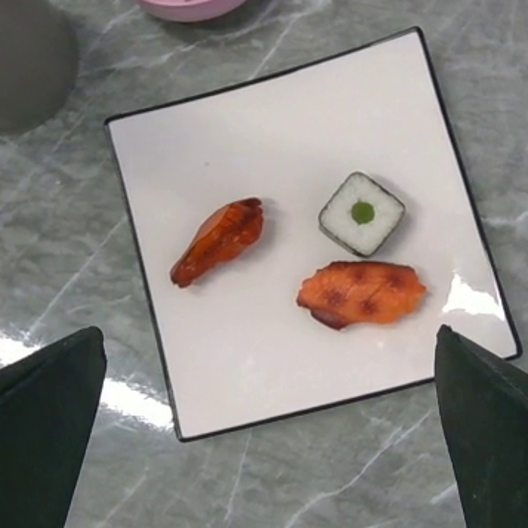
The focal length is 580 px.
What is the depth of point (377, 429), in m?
0.37
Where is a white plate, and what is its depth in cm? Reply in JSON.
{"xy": [280, 139], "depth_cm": 37.9}
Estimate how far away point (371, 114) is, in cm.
37.2
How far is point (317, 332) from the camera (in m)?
0.37
